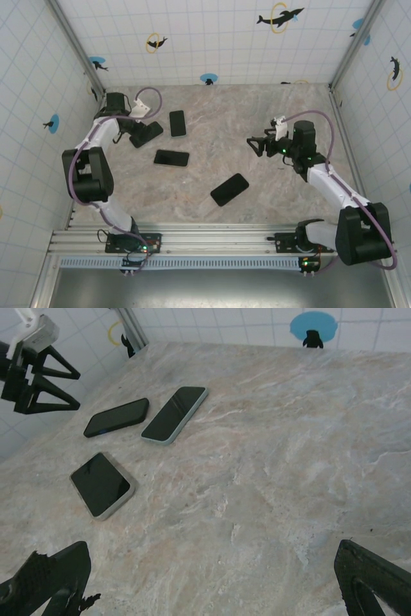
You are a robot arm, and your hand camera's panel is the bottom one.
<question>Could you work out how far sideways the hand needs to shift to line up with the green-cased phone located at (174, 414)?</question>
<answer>About 6.8 cm to the left.</answer>
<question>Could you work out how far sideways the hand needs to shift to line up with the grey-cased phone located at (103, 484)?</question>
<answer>About 17.6 cm to the left.</answer>
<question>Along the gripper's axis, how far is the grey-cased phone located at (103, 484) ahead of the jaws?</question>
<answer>27.7 cm forward.</answer>
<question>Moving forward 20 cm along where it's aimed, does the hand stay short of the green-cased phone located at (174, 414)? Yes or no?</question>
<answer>Yes.</answer>
